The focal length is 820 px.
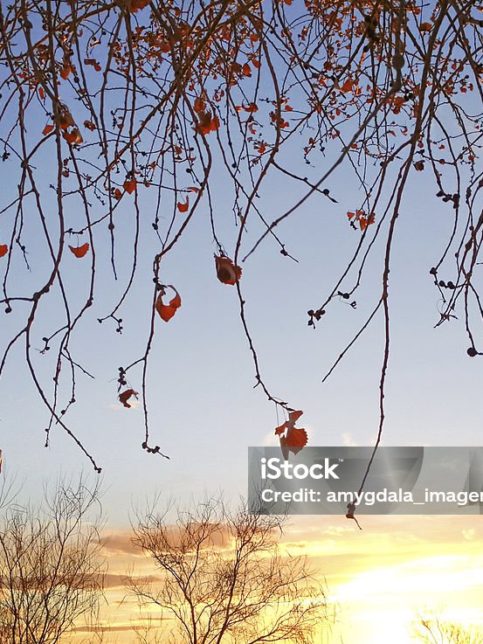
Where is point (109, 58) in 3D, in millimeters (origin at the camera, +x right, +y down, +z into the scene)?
(-183, -366, 1157)

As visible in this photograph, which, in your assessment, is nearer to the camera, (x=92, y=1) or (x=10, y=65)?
(x=10, y=65)

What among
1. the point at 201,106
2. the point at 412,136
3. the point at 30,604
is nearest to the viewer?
the point at 412,136

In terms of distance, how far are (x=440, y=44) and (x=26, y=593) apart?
1053 cm

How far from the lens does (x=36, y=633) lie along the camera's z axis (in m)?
10.5

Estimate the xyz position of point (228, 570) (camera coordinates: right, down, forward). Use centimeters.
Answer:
(-17, 325, 1077)

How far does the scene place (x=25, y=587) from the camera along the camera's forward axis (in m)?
10.6

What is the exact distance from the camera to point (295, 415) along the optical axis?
48.8 inches

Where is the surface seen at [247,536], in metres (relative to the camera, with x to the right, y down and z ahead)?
(0.08, 2.81, 10.78)

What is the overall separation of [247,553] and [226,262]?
10.0 meters

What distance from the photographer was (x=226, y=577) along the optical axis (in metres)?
10.8

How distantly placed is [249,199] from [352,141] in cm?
23

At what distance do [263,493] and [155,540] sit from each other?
61.2 inches

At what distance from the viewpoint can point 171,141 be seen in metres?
1.42

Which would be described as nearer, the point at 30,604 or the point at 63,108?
the point at 63,108

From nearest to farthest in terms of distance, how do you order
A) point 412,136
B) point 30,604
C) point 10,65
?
point 412,136, point 10,65, point 30,604

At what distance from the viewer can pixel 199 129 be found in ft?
4.18

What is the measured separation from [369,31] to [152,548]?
10.1 metres

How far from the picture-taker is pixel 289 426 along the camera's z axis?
1.26 metres

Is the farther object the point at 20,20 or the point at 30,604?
the point at 30,604

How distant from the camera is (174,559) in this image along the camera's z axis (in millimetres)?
10874

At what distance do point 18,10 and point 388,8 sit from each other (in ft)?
2.05

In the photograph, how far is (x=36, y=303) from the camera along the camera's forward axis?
3.46ft
